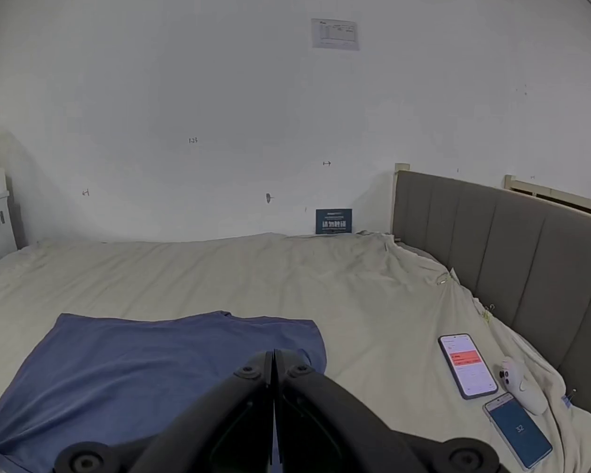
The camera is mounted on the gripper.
(1) Report the depth value at the point at (395,56).
(A) 581 mm
(B) 1063 mm
Solution: (B)
(2) What distance separates the point at (146,394) from the point at (395,56)?
(A) 775 mm
(B) 1542 mm
Solution: (B)
(3) From this vantage point, how far off is the point at (314,163)?
(A) 2316 mm
(B) 1189 mm
Solution: (B)
(4) Assess if the point at (128,34) is at a larger distance from the camera than the point at (146,394).
(A) Yes
(B) No
Solution: (A)
